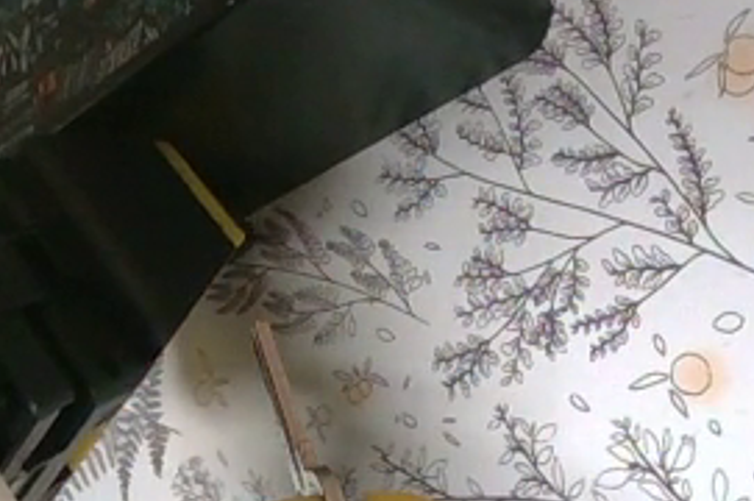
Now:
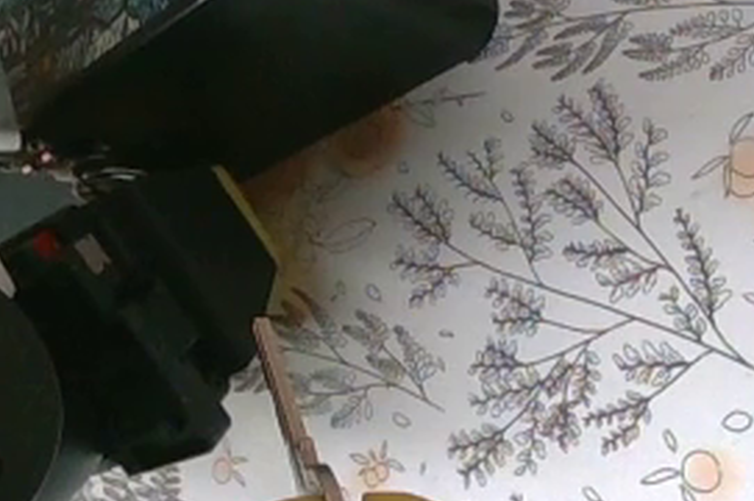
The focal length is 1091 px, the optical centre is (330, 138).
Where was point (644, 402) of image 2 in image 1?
[633, 306]
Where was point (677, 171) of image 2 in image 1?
[670, 71]
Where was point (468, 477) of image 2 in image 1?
[453, 389]
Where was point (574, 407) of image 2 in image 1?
[562, 315]
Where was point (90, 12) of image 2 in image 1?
moved
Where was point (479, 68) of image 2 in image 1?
out of view
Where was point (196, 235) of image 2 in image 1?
moved
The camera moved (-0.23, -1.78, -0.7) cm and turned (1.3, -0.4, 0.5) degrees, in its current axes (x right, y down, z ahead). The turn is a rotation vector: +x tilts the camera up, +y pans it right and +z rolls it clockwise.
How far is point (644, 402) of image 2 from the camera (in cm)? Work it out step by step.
Same point in image 1: (633, 306)
Lens distortion: small
With the camera's turn undone = (633, 306) rotated by (-1.3, 0.4, -0.5) degrees = (644, 329)
Parallax in y = 329 - 402 = -73 px
Pixels from centre = 329 - 138 = 191 px
Depth = (focal length × move down - pixels from centre × move ahead) / parallax = (1091 × (-1.78) - 191 × (-0.7)) / (-73) = (-1941.98 - (-133.7)) / (-73) = -1808.28 / (-73) = 24.8 cm
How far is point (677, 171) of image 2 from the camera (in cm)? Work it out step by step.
Same point in image 1: (670, 71)
Lens distortion: small
With the camera's turn undone = (670, 71) rotated by (-1.3, 0.4, -0.5) degrees = (677, 93)
Parallax in y = 93 - 171 = -78 px
Pixels from centre = 93 - 138 = -45 px
Depth = (focal length × move down - pixels from centre × move ahead) / parallax = (1091 × (-1.78) - (-45) × (-0.7)) / (-78) = (-1941.98 - 31.5) / (-78) = -1973.48 / (-78) = 25.3 cm
